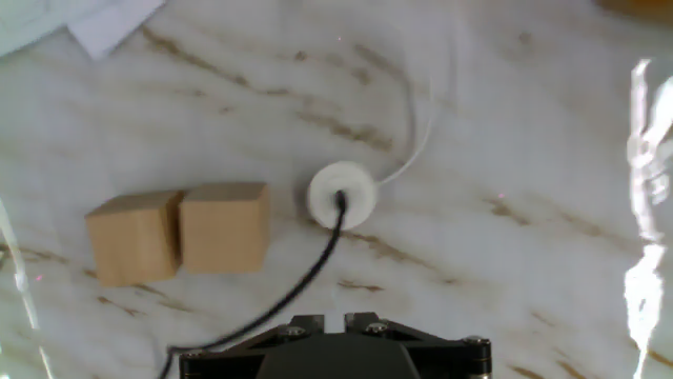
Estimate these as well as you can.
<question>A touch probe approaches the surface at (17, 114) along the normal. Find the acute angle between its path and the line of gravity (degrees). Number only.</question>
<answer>0</answer>
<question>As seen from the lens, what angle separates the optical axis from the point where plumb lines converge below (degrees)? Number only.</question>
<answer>16</answer>
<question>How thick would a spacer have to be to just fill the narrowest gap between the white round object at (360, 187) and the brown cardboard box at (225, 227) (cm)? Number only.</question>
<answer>3</answer>
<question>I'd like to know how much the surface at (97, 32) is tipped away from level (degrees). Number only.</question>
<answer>5</answer>
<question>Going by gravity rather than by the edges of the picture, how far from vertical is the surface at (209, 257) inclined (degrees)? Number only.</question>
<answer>89</answer>
